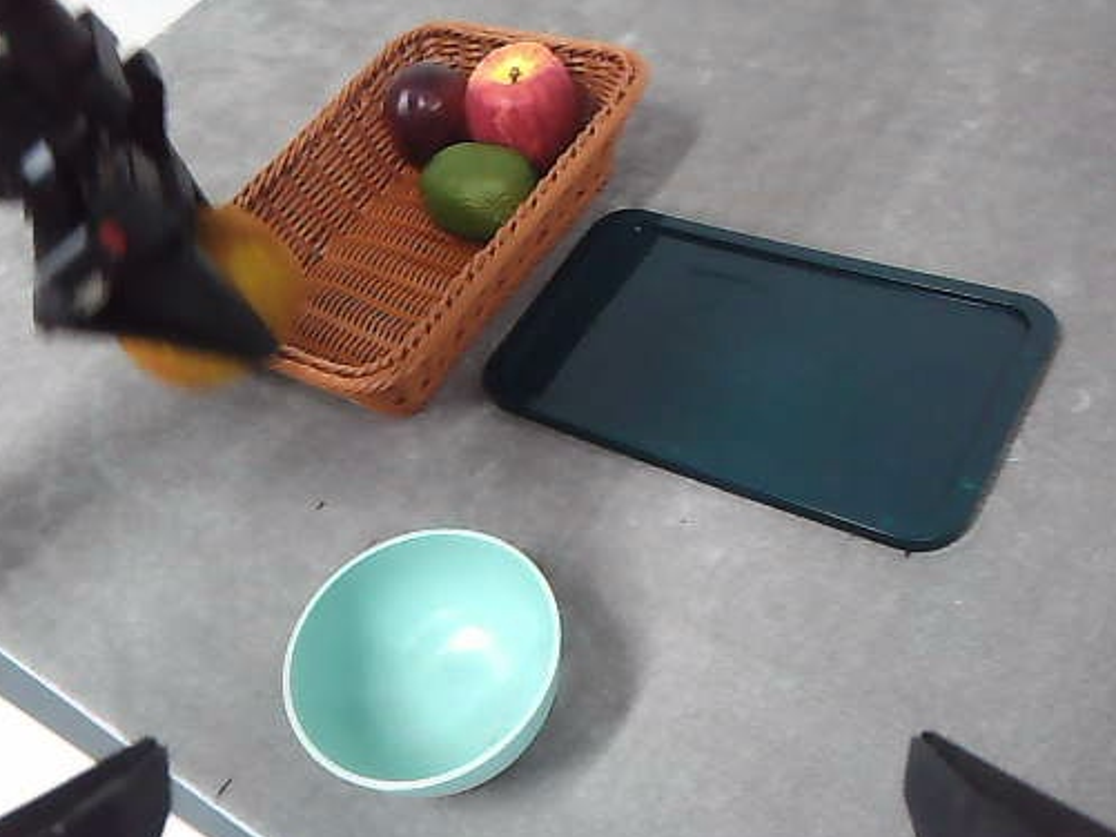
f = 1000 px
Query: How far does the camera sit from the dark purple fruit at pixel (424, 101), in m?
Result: Looks like 0.615 meters.
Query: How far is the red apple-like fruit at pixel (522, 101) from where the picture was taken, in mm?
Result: Looks like 588 millimeters.
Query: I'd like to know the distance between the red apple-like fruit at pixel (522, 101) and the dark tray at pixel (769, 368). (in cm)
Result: It's about 21.9 centimeters.
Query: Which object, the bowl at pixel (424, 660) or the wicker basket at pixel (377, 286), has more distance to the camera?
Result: The wicker basket sits farther back.
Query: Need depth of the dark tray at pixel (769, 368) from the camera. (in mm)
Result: Estimated at 527 millimeters.
